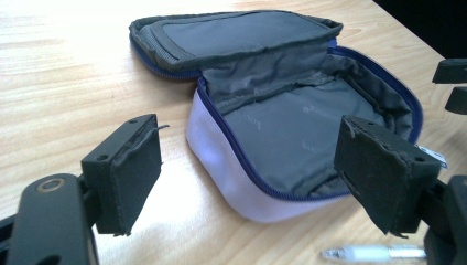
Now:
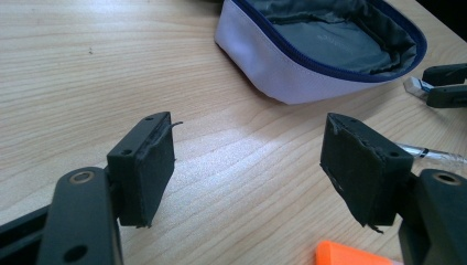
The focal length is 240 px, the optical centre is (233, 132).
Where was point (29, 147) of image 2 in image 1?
out of view
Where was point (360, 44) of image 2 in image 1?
[351, 109]
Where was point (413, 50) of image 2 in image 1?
[409, 119]
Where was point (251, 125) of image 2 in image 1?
[224, 253]
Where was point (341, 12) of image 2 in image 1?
[330, 70]
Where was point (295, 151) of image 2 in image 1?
out of view
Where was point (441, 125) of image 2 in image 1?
hidden
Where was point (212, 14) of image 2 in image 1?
[184, 100]
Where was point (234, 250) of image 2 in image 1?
out of view
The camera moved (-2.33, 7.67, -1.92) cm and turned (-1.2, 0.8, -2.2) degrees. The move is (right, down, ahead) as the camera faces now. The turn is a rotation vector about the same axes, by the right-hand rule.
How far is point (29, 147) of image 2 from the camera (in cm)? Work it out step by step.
Match in image 1: out of view, so can't triangulate
Estimated depth ≈ 11.5 cm
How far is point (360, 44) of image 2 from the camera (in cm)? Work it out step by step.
Match in image 1: (351, 109)
Lens distortion: small
Without the rotation = (351, 109) rotated by (1.2, -0.8, 2.2) degrees = (348, 109)
Disparity in y = 109 - 44 = 65 px
Pixels from centre = 109 - 132 = -23 px
Depth = (focal length × move down - pixels from centre × move ahead) / disparity = (240 × 7.67 - (-23) × (-1.92)) / 65 = (1840.8 - 44.16) / 65 = 1796.64 / 65 = 27.6 cm
